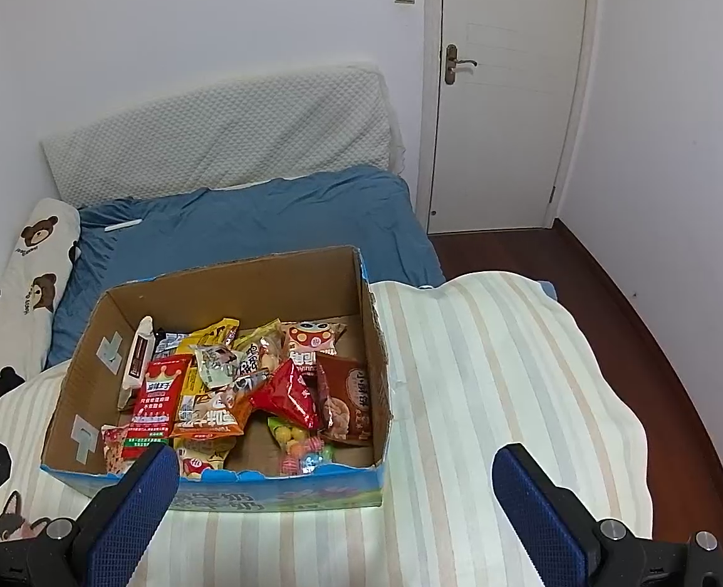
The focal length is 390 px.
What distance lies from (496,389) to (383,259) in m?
0.768

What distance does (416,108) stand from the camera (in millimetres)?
1566

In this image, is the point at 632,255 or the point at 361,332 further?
the point at 632,255

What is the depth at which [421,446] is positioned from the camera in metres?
0.351

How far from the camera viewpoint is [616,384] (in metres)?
1.339

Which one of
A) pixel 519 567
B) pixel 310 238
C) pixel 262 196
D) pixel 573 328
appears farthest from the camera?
pixel 262 196

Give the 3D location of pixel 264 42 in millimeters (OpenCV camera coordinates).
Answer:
(-352, -991, 1250)

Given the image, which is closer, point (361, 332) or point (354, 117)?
point (361, 332)

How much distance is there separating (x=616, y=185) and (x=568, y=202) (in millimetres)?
413

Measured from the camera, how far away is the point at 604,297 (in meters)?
1.712

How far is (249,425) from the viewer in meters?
0.389

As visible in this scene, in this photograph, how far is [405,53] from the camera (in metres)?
1.386

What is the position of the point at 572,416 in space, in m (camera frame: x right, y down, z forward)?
(0.224, 0.122, 0.348)

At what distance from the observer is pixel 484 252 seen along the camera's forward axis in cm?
195.4

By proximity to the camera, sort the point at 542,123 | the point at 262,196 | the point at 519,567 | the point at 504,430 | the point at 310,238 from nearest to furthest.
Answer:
the point at 519,567
the point at 504,430
the point at 310,238
the point at 262,196
the point at 542,123

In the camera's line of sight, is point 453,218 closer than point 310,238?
No

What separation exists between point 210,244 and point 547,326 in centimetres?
110.4

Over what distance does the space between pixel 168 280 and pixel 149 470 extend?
38.6 cm

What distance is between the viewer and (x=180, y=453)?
0.329m

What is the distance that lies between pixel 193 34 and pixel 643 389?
7.620ft

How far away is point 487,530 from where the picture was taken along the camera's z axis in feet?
0.928

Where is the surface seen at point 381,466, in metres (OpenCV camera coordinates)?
(0.016, 0.123, 0.258)

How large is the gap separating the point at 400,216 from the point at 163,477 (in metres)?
1.250
